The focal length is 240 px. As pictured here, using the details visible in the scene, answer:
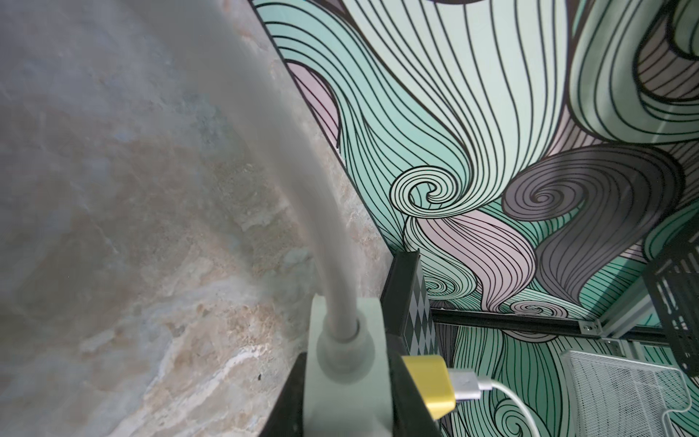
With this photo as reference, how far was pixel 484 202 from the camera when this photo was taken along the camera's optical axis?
1.168ft

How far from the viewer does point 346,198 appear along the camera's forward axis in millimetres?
300

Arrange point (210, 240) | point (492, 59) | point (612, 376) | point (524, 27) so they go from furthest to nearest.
point (612, 376)
point (492, 59)
point (524, 27)
point (210, 240)

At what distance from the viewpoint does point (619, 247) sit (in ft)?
1.202

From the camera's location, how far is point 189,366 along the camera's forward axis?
0.427ft

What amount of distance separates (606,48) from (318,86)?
0.252 metres

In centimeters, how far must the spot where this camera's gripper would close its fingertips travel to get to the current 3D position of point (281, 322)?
11.0

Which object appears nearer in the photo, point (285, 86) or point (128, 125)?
point (128, 125)

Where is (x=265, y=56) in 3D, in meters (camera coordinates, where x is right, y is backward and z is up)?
(-0.065, -0.200, 0.127)

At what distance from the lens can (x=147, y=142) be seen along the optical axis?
4.77 inches

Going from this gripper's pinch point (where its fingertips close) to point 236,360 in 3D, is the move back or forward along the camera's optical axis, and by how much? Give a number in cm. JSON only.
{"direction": "forward", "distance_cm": 5.9}

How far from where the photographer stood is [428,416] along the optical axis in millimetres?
64

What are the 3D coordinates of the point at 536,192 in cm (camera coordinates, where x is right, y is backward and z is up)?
(25.3, -32.3, 3.7)

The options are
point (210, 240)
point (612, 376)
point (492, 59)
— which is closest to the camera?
point (210, 240)

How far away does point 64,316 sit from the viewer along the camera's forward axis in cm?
9.3

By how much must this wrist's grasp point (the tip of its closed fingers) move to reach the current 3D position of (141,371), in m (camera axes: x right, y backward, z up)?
(-0.093, -0.017, -0.013)

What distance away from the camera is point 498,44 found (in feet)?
0.699

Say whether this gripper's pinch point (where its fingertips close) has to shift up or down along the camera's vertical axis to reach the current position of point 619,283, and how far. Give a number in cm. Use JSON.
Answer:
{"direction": "down", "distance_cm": 4.9}

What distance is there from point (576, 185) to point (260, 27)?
0.384m

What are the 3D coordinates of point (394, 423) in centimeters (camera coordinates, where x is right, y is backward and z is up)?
(1.4, -6.9, -5.3)

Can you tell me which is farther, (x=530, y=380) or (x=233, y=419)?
(x=530, y=380)

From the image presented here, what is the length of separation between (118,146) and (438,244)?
18.03 inches

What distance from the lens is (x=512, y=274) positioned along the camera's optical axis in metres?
0.490

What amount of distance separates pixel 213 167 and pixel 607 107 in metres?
0.346

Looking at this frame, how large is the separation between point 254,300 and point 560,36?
0.308 m

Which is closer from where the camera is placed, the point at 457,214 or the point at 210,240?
the point at 210,240

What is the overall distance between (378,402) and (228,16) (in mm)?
232
